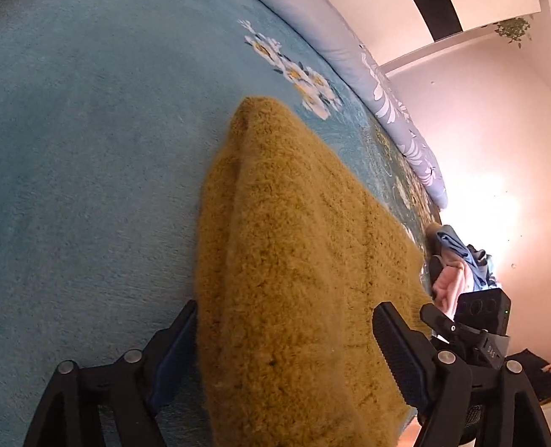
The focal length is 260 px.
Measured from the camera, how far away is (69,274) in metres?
0.077

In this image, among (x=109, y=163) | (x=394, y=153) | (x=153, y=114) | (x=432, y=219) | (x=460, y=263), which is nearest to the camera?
(x=109, y=163)

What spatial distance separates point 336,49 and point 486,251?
7.091 ft

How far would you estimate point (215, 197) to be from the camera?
13.9 cm

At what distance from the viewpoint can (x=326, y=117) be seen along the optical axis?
35.0cm

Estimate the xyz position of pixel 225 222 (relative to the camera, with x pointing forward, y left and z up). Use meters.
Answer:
(0.128, 0.025, 0.001)

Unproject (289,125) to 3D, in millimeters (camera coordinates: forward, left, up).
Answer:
(151, -8, 60)

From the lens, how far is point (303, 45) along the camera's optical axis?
1.343ft

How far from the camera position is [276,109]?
0.153 meters

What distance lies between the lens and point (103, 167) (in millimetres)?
102

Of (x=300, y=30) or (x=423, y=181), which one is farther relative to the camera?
(x=423, y=181)

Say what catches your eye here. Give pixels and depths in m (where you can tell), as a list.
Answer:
- blue floral blanket [73,189]: 0.088 m
- mustard-yellow knitted sweater [297,257]

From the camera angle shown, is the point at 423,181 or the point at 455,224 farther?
the point at 455,224

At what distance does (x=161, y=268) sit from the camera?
0.112 m

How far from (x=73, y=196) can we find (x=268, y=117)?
0.376 feet

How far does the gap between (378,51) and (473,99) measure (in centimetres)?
154.0

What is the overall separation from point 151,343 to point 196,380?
40mm

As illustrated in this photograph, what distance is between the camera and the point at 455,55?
2279mm
